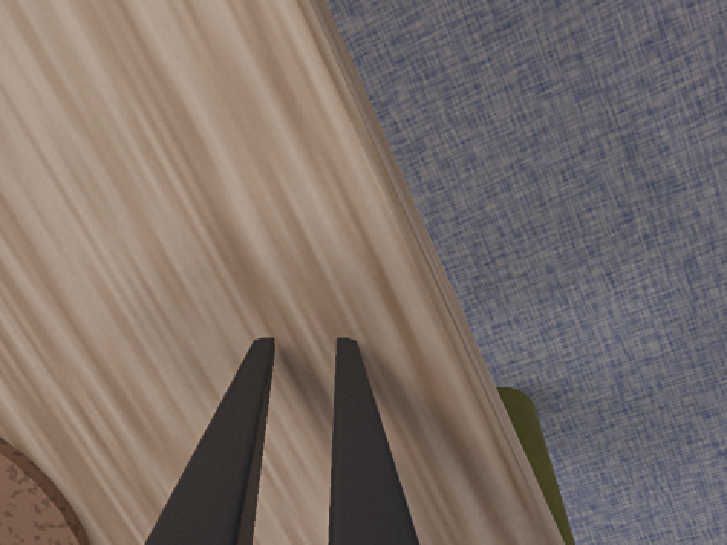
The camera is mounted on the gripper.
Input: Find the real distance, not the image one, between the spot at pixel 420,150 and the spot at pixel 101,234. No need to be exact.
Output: ~70 cm
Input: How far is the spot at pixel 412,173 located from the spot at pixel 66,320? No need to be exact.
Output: ~70 cm
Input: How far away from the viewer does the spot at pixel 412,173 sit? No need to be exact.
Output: ~83 cm
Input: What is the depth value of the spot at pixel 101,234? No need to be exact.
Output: ~14 cm
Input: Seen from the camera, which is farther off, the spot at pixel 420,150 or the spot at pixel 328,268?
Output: The spot at pixel 420,150
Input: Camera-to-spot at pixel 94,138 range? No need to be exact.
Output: ~14 cm
